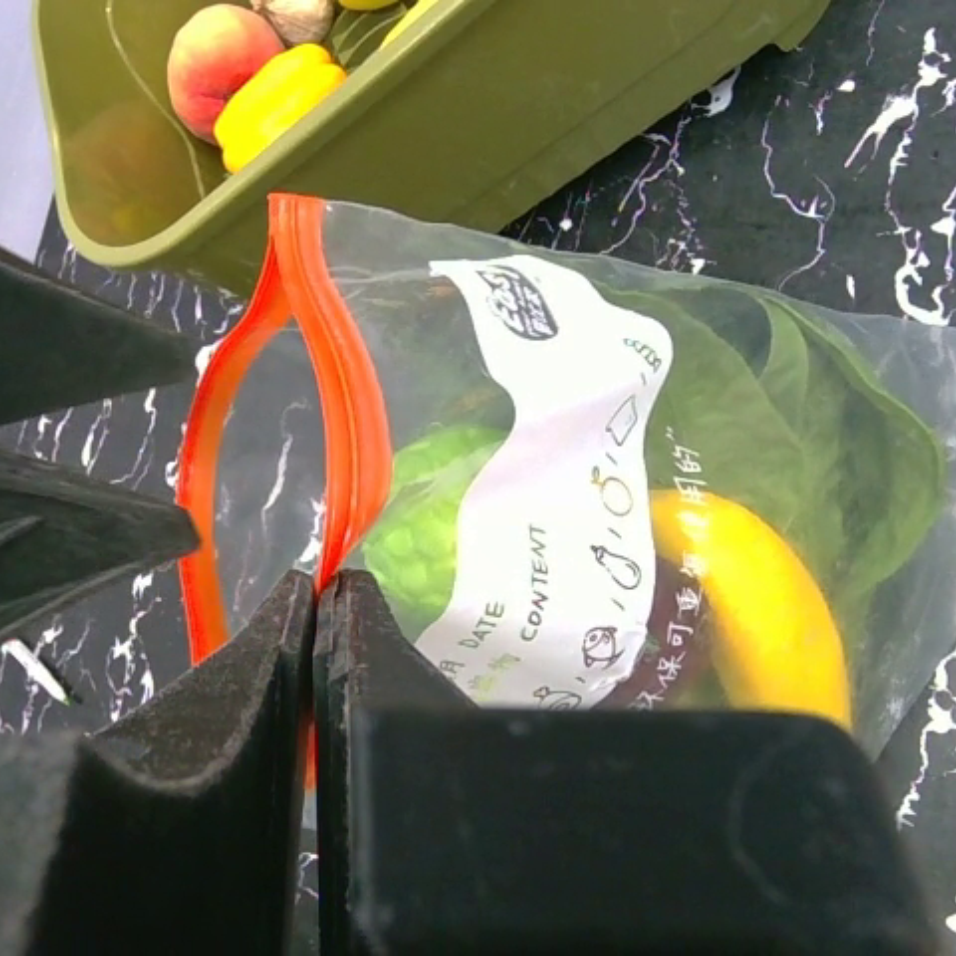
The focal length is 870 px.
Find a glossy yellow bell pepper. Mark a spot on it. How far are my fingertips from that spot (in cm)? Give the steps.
Where the fingertips would meet: pixel (319, 586), depth ≈ 14.9 cm
Glossy yellow bell pepper: pixel (299, 78), depth ≈ 46.8 cm
Ahead = object depth − fingertip depth = 46.8 − 14.9 = 31.9 cm
Right of the fingertips ≈ -2.9 cm
Down from the fingertips ≈ -23.9 cm
Distance = √(ahead² + right² + down²) = √(31.9² + (-2.9)² + (-23.9)²) = 40.0 cm
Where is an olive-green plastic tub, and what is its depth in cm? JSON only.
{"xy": [516, 84], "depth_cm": 35.0}
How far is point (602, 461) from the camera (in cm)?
18.6
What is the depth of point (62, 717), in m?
0.604
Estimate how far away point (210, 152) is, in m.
0.556
